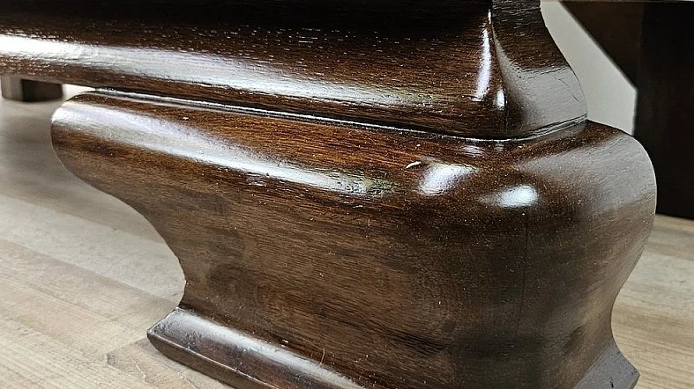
(1) What is the depth value of the dark wood foot seen at (397, 245)?
Solution: 37.7 cm
